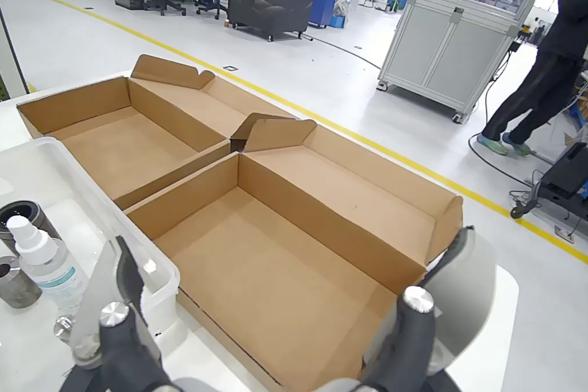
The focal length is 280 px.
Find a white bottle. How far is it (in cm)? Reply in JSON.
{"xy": [46, 260], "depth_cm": 24.1}
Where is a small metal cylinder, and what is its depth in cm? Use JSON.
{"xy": [3, 275], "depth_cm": 28.4}
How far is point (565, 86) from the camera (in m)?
1.673
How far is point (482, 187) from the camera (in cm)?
171.3
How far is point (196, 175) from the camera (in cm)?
39.0
